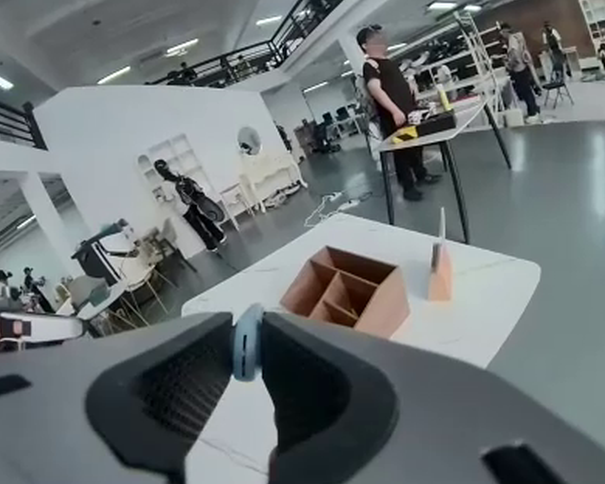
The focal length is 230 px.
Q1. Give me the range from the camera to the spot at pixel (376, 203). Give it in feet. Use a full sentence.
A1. The spot at pixel (376, 203) lies at roughly 8.6 feet from the camera.

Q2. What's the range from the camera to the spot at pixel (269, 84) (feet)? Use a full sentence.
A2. Looking through the camera, the spot at pixel (269, 84) is about 15.6 feet away.

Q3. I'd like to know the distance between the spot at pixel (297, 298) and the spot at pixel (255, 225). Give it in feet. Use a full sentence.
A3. Between the spot at pixel (297, 298) and the spot at pixel (255, 225), the distance is 10.5 feet.

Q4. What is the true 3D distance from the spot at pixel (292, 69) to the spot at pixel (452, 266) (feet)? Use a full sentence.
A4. The real-world distance between the spot at pixel (292, 69) and the spot at pixel (452, 266) is approximately 19.7 feet.

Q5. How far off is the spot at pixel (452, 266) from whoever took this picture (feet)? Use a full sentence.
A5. The z-distance from the camera to the spot at pixel (452, 266) is 1.6 feet.

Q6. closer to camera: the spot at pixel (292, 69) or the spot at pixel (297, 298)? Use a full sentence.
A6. Depth-wise, of the spot at pixel (292, 69) and the spot at pixel (297, 298), the nearer is the spot at pixel (297, 298).

